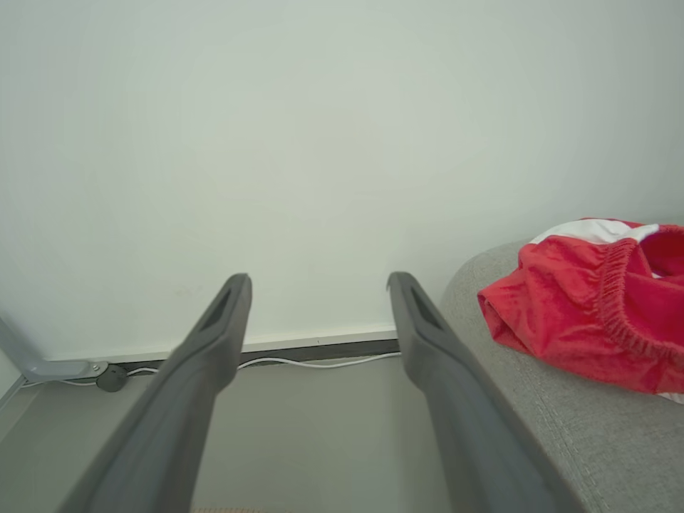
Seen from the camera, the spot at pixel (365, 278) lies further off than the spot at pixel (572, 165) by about 10 centimeters.
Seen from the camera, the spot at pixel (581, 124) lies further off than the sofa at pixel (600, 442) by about 26 centimeters.
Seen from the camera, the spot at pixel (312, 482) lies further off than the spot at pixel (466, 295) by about 12 centimeters.
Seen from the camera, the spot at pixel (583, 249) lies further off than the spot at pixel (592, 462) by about 4 centimeters.
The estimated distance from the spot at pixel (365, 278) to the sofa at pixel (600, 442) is 41 centimeters.
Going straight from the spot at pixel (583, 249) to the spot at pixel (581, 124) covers 31 centimeters.
